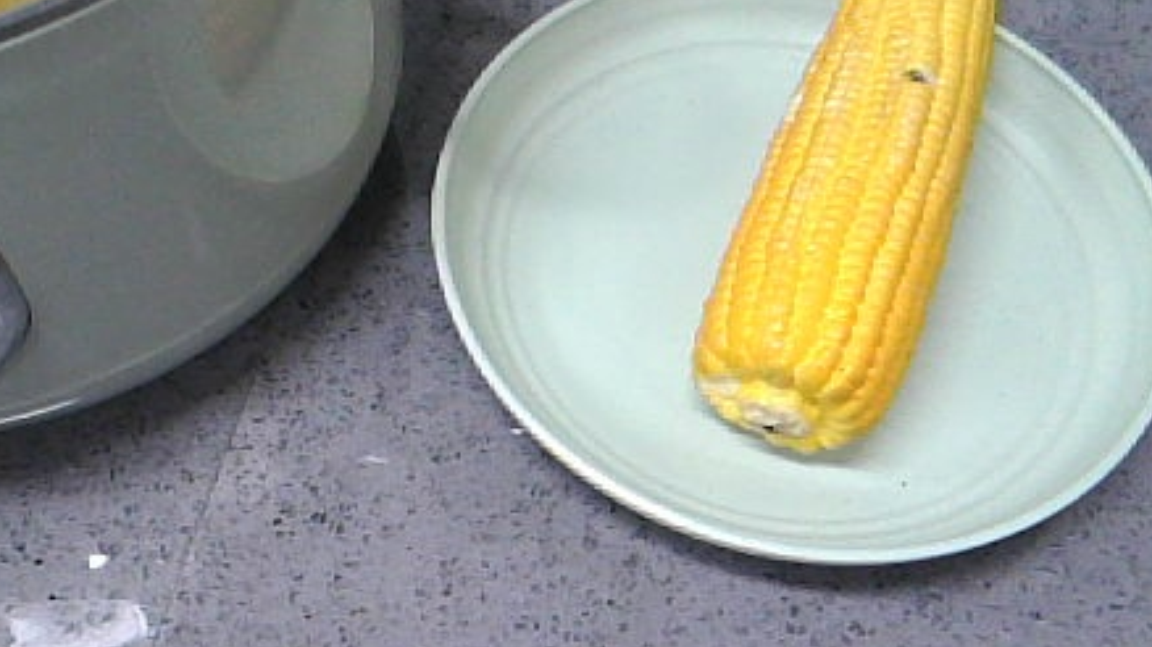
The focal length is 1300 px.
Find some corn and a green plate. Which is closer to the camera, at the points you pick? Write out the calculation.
Corn: pixel (819, 298), depth ≈ 30.8 cm
Green plate: pixel (603, 151), depth ≈ 37.7 cm
Comparison: 30.8 < 37.7
Answer: corn
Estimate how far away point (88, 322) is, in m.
0.283
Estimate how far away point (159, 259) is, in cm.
28.3
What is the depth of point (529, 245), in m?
0.361
